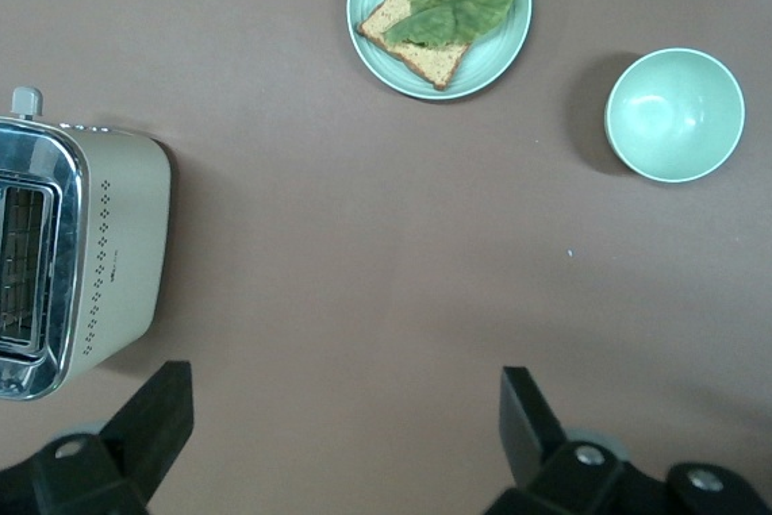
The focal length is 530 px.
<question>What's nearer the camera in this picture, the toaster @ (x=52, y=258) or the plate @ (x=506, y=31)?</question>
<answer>toaster</answer>
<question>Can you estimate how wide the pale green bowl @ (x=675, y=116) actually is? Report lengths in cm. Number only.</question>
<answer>13.5</answer>
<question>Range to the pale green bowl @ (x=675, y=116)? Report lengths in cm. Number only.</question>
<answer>56.2</answer>
